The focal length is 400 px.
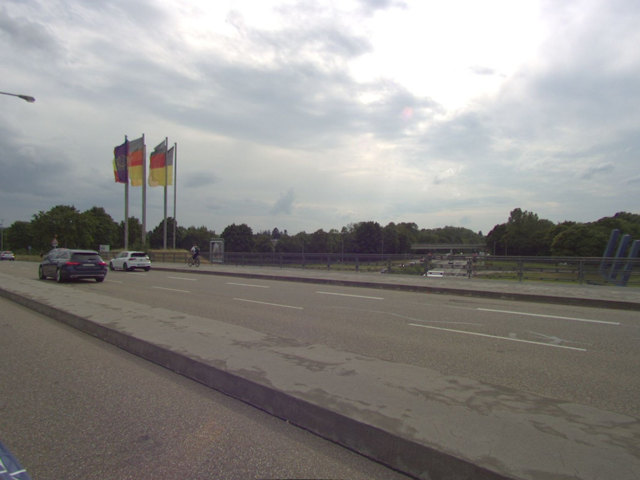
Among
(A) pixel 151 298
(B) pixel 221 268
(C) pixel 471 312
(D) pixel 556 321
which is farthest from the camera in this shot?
(B) pixel 221 268

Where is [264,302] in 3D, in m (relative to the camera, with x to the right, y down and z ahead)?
(-1.66, 1.81, 11.87)

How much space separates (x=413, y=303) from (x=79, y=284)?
14457 mm

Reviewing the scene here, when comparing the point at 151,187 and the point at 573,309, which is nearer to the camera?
the point at 573,309

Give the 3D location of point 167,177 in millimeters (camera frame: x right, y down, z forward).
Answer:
(-26748, -10553, 68687)

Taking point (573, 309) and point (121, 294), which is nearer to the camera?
point (573, 309)

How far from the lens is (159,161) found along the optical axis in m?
65.2

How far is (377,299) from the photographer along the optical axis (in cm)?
1298

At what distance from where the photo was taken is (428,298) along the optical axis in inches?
539

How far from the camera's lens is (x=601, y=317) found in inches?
384

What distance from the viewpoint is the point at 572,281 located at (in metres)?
16.4

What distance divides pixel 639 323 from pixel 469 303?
165 inches

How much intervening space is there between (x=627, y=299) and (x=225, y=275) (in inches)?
761

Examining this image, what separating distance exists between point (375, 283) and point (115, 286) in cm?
1107

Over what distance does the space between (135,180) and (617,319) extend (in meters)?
65.9

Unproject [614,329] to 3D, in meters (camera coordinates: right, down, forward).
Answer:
(5.86, 1.73, 8.24)

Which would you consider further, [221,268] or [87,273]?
[221,268]

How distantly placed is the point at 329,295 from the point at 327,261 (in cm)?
1068

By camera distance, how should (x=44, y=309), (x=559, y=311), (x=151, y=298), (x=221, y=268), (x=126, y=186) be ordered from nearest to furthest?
(x=44, y=309) < (x=559, y=311) < (x=151, y=298) < (x=221, y=268) < (x=126, y=186)

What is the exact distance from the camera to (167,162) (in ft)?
226

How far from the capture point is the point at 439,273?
65.8 ft

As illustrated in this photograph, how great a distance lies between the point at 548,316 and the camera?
9.85 m

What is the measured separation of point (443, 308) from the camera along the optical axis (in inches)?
424
